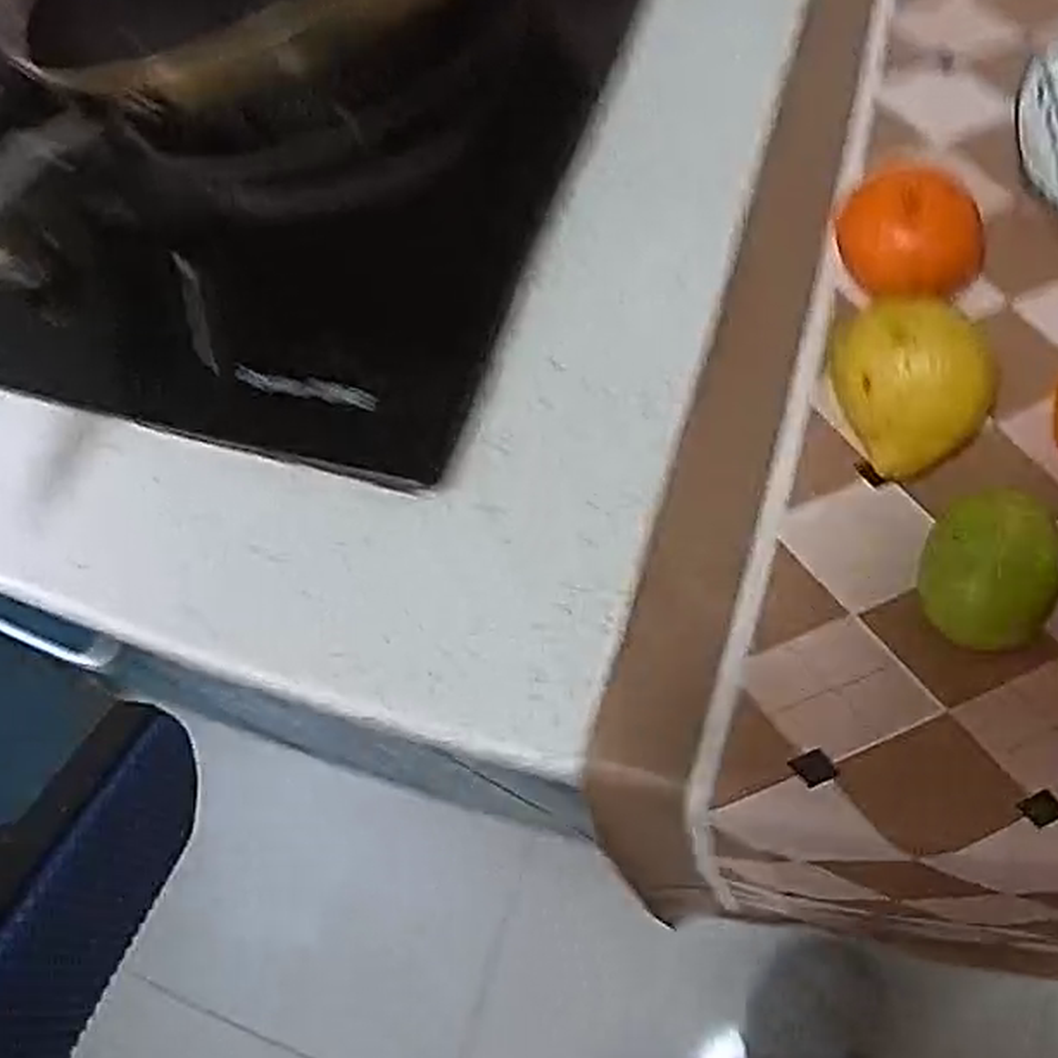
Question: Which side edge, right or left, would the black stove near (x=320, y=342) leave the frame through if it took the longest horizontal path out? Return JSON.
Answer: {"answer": "right"}

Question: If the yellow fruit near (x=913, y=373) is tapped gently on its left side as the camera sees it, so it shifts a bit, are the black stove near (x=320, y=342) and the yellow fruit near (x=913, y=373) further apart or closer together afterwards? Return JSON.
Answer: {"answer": "further apart"}

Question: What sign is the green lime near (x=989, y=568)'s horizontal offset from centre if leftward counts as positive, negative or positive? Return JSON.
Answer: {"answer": "negative"}

